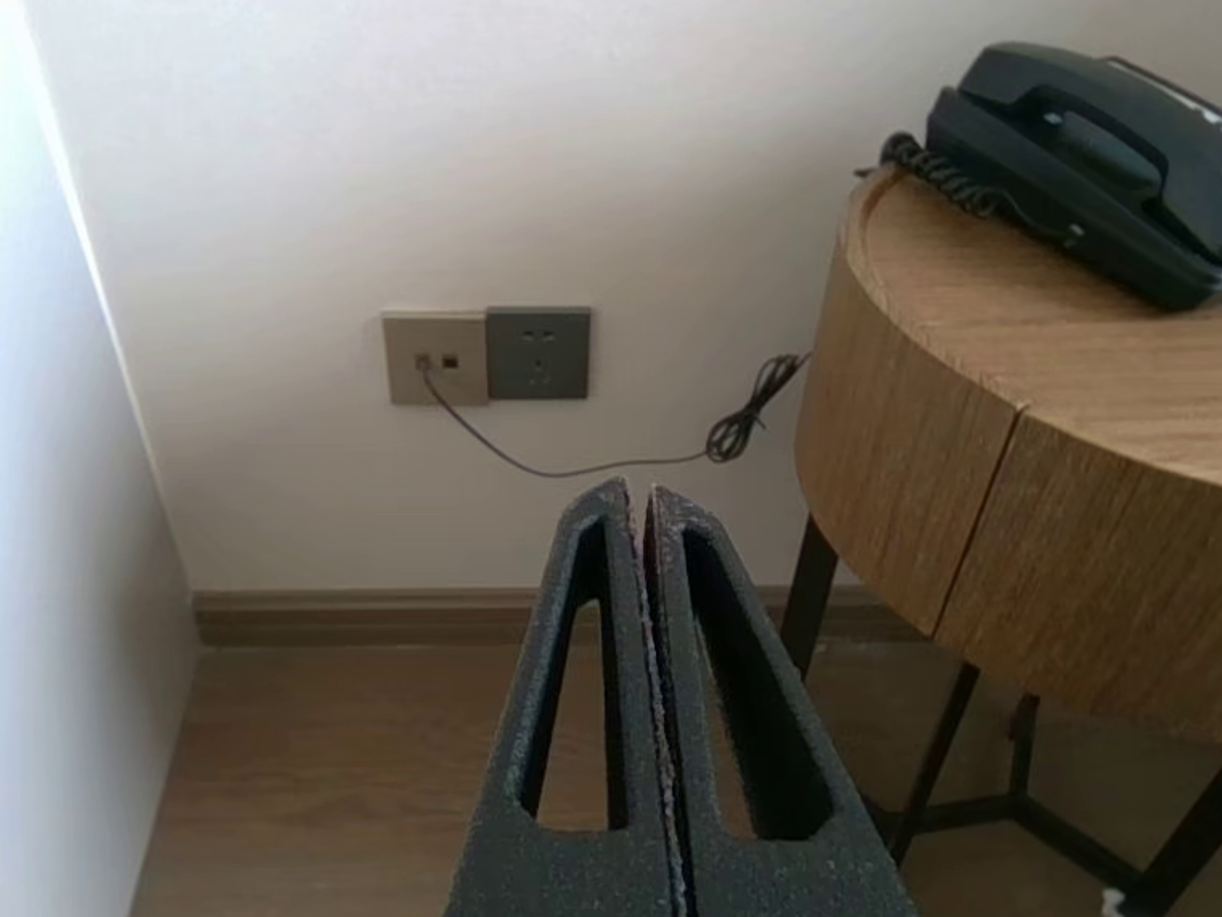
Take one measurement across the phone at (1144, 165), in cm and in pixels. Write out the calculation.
Physical span: about 9.8 cm
Endpoints: (1106, 274), (1174, 85)
Span in the image = sqrt((1174 - 1106)^2 + (274 - 85)^2) = 201 px
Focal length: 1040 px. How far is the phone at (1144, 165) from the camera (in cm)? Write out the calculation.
Distance = focal length * physical span / span in the image = 1040 * 9.8 / 201 = 50.7 cm
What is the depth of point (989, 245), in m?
0.574
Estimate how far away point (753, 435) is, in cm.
103.7
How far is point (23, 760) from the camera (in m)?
0.762
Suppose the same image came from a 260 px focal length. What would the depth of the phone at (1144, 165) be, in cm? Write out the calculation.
Distance = focal length * physical span / span in the image = 260 * 9.8 / 201 = 12.7 cm
